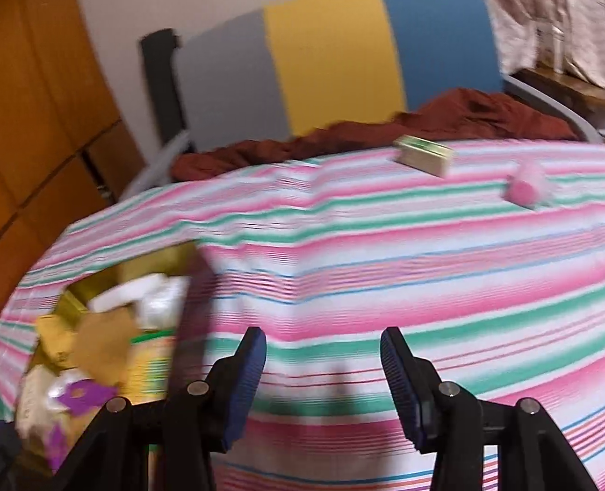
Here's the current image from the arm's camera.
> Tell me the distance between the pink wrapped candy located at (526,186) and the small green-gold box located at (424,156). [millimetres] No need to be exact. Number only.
133
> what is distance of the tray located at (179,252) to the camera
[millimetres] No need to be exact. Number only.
273
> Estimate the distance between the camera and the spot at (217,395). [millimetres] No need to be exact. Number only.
76
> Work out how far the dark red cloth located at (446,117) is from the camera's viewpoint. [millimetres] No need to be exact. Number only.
470
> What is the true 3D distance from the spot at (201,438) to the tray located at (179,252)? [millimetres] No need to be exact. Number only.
241
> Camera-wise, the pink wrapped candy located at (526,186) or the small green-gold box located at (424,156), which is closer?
pink wrapped candy
